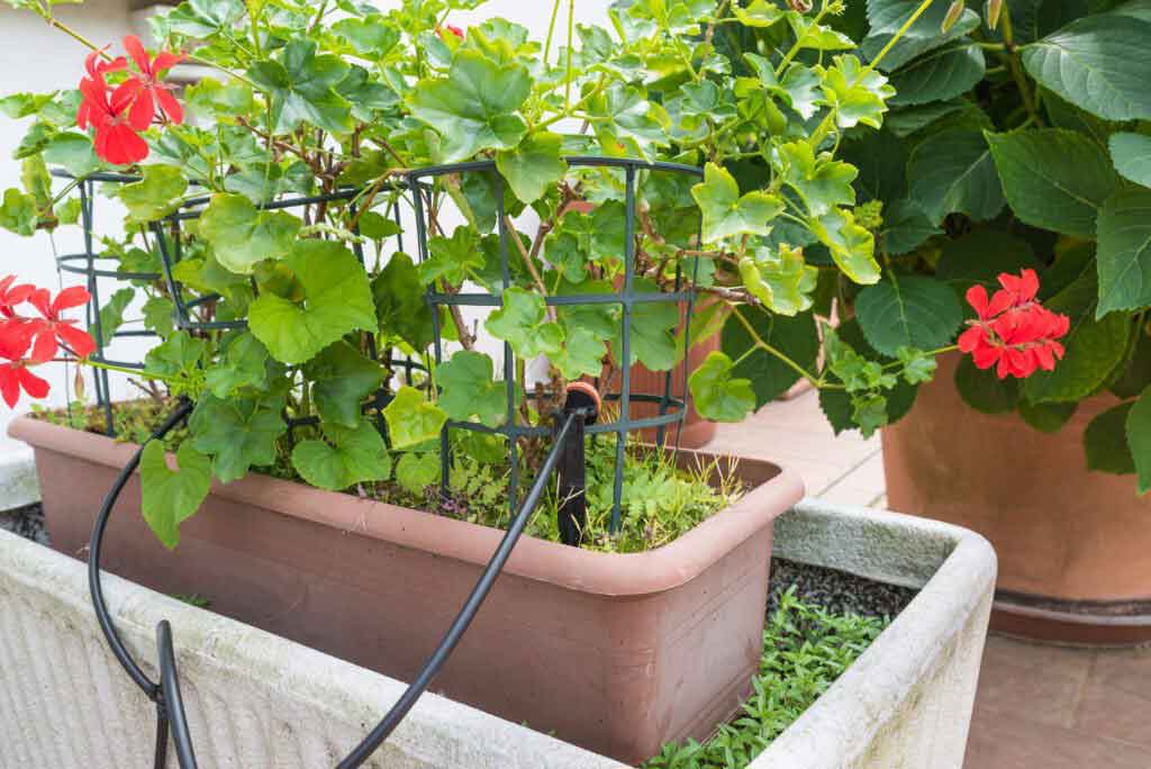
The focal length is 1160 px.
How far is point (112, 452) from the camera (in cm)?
93.6
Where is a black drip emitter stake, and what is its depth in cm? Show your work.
Location: (574, 462)
Endpoints: (569, 543), (580, 382)
Apparent span = √((580 − 569)² + (543 − 382)²) = 161 px
True span ≈ 10.5 cm
Depth = focal length × true span / apparent span = 1160 × 10.5 / 161 = 75.7 cm
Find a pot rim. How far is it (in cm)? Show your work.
Location: (486, 537)
Endpoints: (8, 428), (768, 526)
Apparent span = √((768 − 8)² + (526 − 428)²) = 766 px
True span ≈ 50.4 cm
Depth = focal length × true span / apparent span = 1160 × 50.4 / 766 = 76.3 cm
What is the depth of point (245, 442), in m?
0.820
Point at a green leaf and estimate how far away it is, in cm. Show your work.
Location: (1053, 178)
Endpoints: (987, 135), (1098, 207)
Apparent span = √((1098 − 987)² + (207 − 135)²) = 132 px
True span ≈ 11.4 cm
Depth = focal length × true span / apparent span = 1160 × 11.4 / 132 = 100.2 cm
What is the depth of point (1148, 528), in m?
1.223
